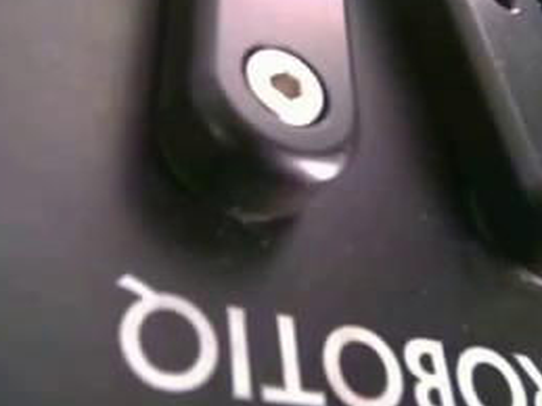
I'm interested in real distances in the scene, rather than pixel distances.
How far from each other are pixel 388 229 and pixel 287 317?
0.66 inches

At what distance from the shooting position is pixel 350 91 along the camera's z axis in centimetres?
8.0

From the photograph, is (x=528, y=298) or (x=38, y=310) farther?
(x=528, y=298)

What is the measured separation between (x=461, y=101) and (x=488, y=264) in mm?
20

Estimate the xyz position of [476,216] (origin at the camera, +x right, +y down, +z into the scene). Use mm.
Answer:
(22, 1, 90)

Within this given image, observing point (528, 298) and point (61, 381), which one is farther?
point (528, 298)

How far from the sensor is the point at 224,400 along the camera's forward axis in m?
0.065

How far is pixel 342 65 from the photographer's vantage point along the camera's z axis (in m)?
0.082

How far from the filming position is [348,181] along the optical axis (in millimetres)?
84

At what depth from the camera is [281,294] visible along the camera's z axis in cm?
7.3

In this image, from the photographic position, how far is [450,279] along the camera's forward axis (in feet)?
0.273

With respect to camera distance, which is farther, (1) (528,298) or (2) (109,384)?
(1) (528,298)

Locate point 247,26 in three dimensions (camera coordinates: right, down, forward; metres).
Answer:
(-0.002, -0.017, 0.079)

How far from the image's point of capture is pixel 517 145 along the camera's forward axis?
8.8 cm

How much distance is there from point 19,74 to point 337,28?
3.2 cm

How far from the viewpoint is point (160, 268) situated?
0.225 feet

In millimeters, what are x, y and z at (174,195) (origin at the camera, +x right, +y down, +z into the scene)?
(-9, -1, 73)

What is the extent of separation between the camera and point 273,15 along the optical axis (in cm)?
8.1
